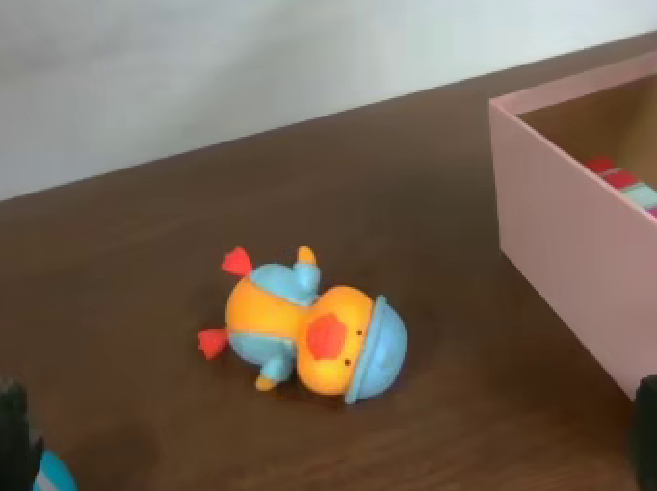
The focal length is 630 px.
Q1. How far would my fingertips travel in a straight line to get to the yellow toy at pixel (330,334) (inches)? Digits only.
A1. 7.8

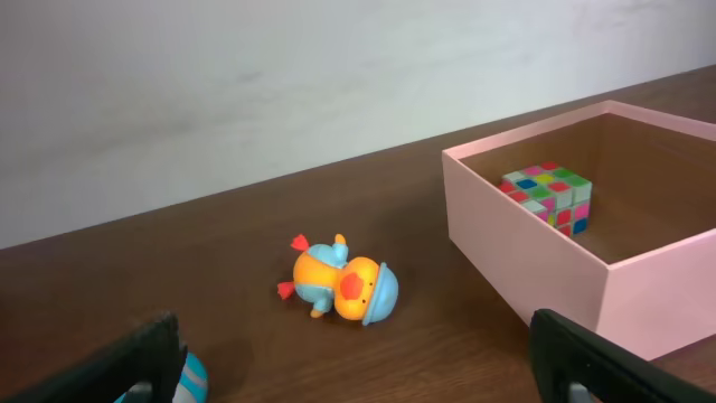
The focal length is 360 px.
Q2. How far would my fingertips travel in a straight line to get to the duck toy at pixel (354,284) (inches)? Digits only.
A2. 7.8

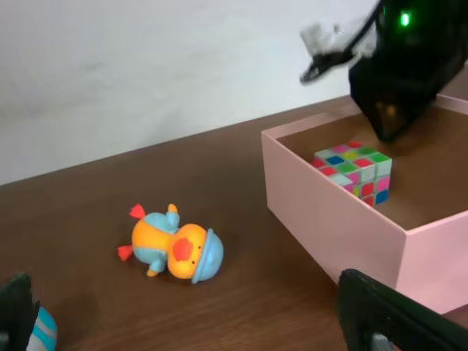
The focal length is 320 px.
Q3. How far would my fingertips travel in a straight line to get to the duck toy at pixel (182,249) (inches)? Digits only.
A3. 7.8

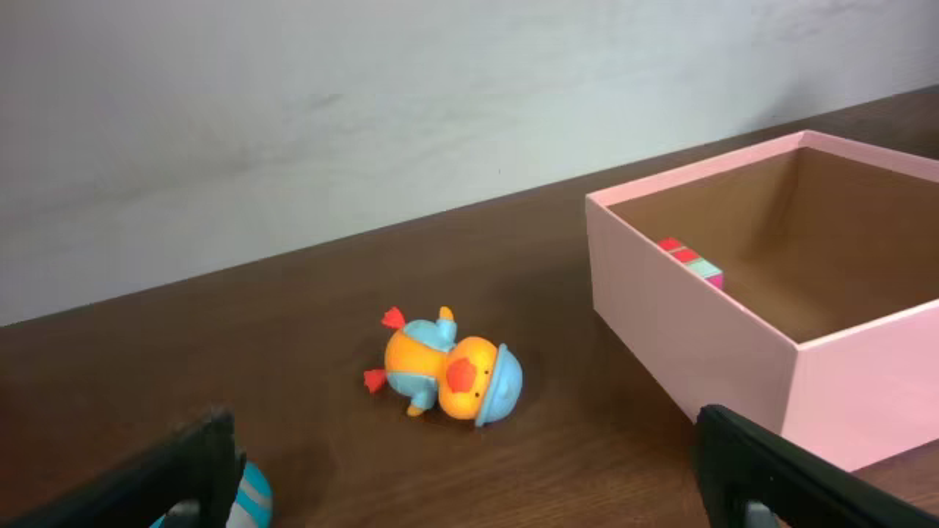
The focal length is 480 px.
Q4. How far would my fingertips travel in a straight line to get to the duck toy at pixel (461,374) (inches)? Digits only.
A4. 7.8

